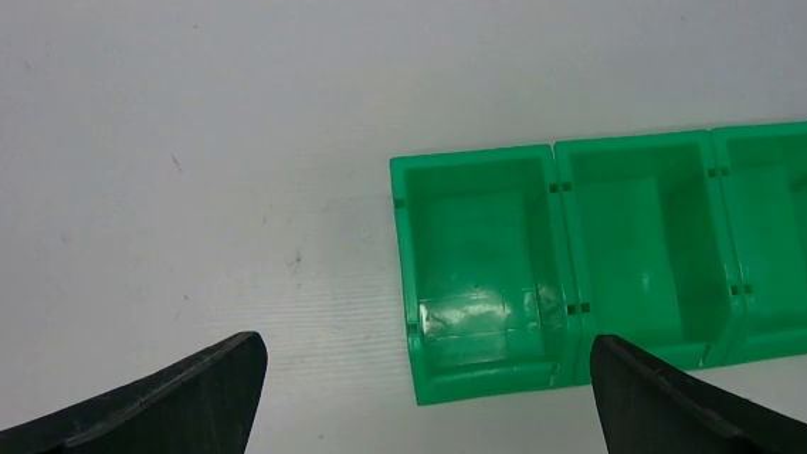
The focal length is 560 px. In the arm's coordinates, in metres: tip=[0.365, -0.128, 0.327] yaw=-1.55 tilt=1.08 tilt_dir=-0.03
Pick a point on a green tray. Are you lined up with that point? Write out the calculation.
Green tray: pixel (726, 244)
Going straight down, the gripper lands at: (411, 374)
Offset right in the image ≈ 0.228 m
Offset up in the image ≈ 0.092 m
Image right, in the arm's axes = (cos(yaw), sin(yaw)) = (cos(-1.55), sin(-1.55)) = (0.021, -1.000)
Image up, in the arm's axes = (-sin(yaw), cos(yaw)) = (1.000, 0.021)
Move = offset right * image right + offset up * image up = 0.228 * (0.021, -1.000) + 0.092 * (1.000, 0.021) = (0.097, -0.226) m
Goal = tip + move = (0.365, -0.128) + (0.097, -0.226) = (0.462, -0.354) m
Length of the move = sqrt(0.097^2 + (-0.226)^2) = 0.246 m
Lined up (within 0.02 m)? 0.246 >= 0.02, so no
